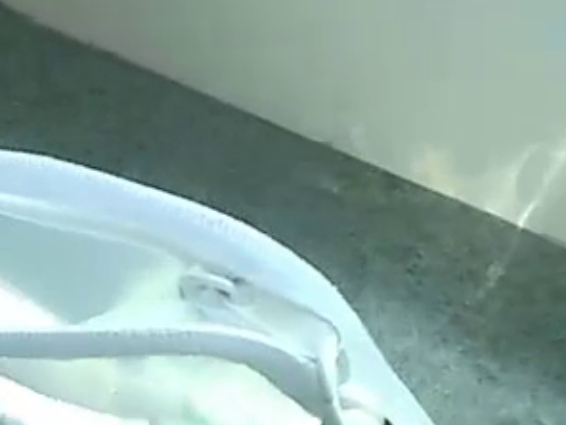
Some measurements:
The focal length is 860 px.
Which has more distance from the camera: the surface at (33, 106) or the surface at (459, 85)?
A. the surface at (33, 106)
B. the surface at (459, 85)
A

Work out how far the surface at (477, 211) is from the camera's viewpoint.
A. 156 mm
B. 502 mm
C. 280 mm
B

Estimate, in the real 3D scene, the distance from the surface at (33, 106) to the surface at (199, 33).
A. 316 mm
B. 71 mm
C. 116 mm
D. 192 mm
C

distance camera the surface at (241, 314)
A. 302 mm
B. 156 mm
B

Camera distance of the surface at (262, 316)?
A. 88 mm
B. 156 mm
B

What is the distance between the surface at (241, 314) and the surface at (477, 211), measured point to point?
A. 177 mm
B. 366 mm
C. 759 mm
B

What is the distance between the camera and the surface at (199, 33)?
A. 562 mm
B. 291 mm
A

